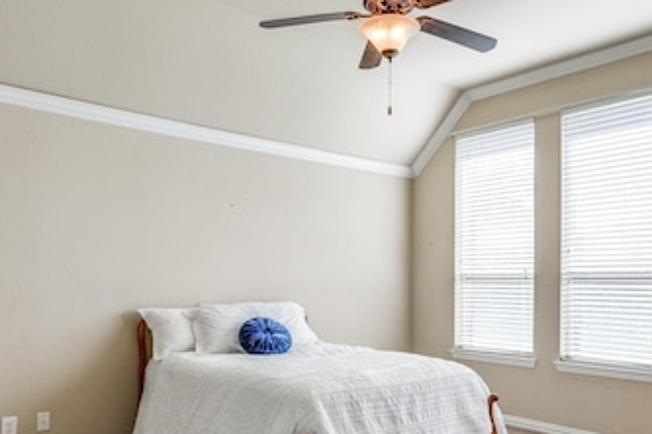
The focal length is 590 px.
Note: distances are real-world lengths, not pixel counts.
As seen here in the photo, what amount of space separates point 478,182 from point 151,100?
8.79ft

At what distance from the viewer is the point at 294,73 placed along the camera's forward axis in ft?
14.4

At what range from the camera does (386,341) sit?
5366mm

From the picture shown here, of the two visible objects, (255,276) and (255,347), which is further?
(255,276)

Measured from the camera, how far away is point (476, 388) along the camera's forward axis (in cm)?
324

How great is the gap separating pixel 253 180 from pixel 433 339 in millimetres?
2198

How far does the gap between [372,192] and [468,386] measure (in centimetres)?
253

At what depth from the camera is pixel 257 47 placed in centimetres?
413

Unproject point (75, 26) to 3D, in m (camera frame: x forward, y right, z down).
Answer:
(3.62, -1.39, -1.06)

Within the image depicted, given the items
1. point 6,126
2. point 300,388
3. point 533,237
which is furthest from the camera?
point 533,237

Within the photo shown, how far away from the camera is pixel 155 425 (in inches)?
141

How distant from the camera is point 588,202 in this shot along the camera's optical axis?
4.18 metres

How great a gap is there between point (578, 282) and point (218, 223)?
273 cm

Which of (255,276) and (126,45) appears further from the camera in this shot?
(255,276)

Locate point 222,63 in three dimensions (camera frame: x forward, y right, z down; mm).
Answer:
(4136, -666, -1003)

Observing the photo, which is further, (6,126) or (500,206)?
(500,206)

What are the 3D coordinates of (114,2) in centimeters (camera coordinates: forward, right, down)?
(357, -115, -117)

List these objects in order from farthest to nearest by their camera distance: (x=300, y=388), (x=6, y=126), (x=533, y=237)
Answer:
(x=533, y=237)
(x=6, y=126)
(x=300, y=388)

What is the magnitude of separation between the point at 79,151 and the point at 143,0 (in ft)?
3.40

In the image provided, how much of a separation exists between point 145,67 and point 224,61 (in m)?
0.49

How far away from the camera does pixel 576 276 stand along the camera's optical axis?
419 centimetres

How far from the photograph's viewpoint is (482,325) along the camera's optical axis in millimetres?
4886

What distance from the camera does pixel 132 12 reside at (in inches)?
144
